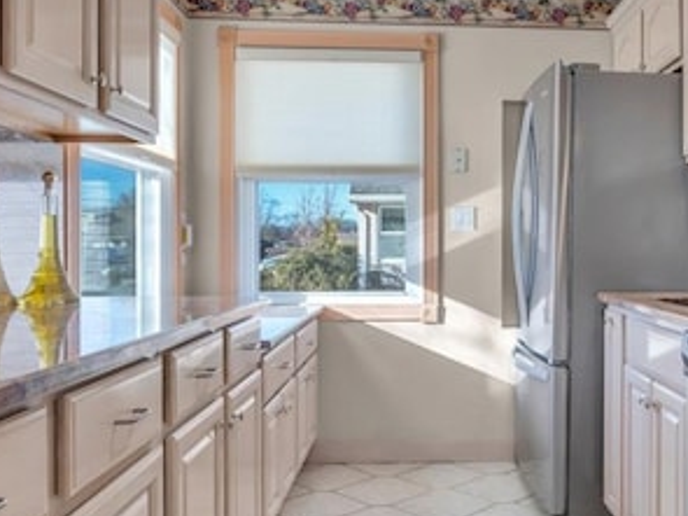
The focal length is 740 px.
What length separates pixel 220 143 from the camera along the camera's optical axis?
3.68 metres

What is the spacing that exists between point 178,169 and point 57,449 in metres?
2.56

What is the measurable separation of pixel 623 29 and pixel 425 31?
3.12 ft

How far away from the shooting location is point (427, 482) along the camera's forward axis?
10.9 ft

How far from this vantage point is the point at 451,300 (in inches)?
142

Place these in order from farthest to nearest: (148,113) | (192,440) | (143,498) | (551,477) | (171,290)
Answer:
(171,290) → (551,477) → (148,113) → (192,440) → (143,498)

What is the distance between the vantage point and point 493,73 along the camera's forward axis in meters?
3.58

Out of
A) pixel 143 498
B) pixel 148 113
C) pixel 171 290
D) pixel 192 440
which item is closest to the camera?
pixel 143 498

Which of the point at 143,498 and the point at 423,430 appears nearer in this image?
the point at 143,498

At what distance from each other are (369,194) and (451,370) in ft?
3.14

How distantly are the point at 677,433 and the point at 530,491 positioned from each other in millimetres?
1278

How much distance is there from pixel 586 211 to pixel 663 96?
533 mm

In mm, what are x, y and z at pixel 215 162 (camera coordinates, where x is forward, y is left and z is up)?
(3695, 586, 457)

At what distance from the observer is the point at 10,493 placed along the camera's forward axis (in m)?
1.00

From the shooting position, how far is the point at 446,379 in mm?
3626

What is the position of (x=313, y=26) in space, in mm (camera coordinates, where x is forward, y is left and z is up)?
(3645, 129, 1114)

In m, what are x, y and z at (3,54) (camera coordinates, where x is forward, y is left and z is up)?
(1.54, 0.63, 0.39)

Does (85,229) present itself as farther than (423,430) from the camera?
No

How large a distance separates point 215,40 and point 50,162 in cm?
151

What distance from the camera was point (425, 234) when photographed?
11.9 ft

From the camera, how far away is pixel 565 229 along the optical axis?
8.65 ft

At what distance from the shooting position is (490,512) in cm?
292

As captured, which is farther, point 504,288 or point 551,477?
point 504,288
